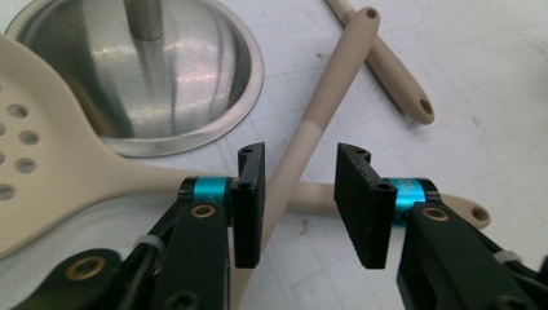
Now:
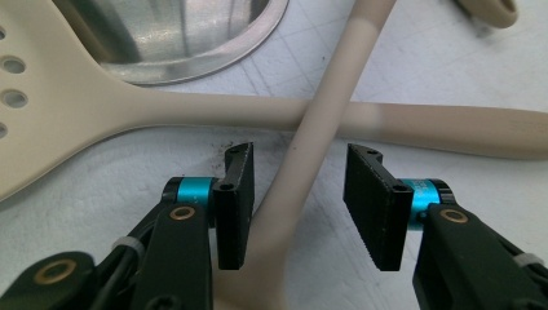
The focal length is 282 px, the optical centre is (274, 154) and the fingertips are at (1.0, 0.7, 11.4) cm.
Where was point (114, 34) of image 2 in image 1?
[114, 113]
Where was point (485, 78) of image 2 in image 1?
[412, 162]
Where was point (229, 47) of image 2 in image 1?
[208, 128]
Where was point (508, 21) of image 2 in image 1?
[428, 120]
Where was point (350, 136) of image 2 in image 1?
[299, 208]
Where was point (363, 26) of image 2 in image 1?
[311, 127]
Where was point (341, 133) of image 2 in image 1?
[291, 206]
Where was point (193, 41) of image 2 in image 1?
[179, 122]
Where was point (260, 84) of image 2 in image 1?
[230, 160]
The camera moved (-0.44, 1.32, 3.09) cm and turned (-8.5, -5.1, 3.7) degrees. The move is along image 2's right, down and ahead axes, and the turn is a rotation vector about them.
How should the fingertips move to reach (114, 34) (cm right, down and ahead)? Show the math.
In image 1: (114, 113)
Lens distortion: small
Without the rotation = (114, 113) rotated by (8.5, 5.1, -3.7) degrees = (138, 82)
Disparity in y = 82 - 34 = 48 px
Pixels from centre = 82 - 154 = -72 px
Depth = (focal length * move down - pixels from centre * move ahead) / disparity = (282 * 1.32 - (-72) * 3.09) / 48 = (372.24 - (-222.48)) / 48 = 594.72 / 48 = 12.4 cm
Right of the camera = (x - centre x) * depth / focal length = (114 - 274) * 12.4 / 282 = -7.0 cm
Down from the camera = (y - centre y) * depth / focal length = (34 - 154) * 12.4 / 282 = -5.3 cm
From the fingertips = (right, down, depth) - fingertips = (-7.0, -5.3, 12.4) - (1.0, 0.7, 11.4) = (-8.0, -6.0, 1.0) cm
Would closing now pinch that exact spot? no
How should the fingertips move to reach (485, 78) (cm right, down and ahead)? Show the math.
In image 1: (412, 162)
Lens distortion: small
Without the rotation = (412, 162) rotated by (8.5, 5.1, -3.7) degrees = (445, 109)
Disparity in x = 445 - 485 = -40 px
Pixels from centre = 445 - 274 = 171 px
Depth = (focal length * move right - pixels from centre * move ahead) / disparity = (282 * (-0.44) - 171 * 3.09) / (-40) = (-124.08 - 528.39) / (-40) = -652.47 / (-40) = 16.3 cm
Right of the camera ≈ 12.4 cm
Down from the camera ≈ -4.5 cm
From the fingertips = (right, down, depth) - fingertips = (12.4, -4.5, 16.3) - (1.0, 0.7, 11.4) = (11.4, -5.2, 4.9) cm
Would closing now pinch that exact spot? no
